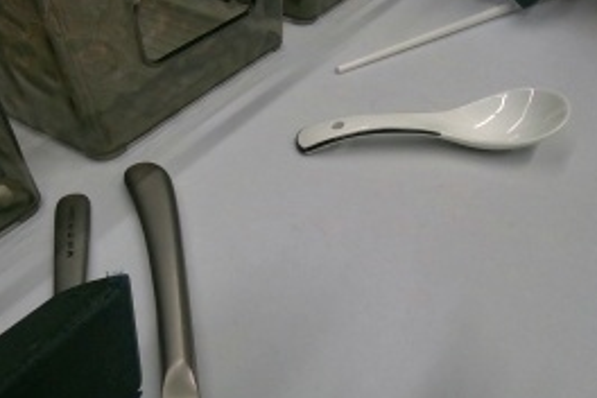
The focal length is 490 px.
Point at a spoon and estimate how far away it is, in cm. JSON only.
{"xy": [507, 120], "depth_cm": 25.0}
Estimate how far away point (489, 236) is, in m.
0.212
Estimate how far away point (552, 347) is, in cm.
17.7
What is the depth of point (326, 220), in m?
0.210
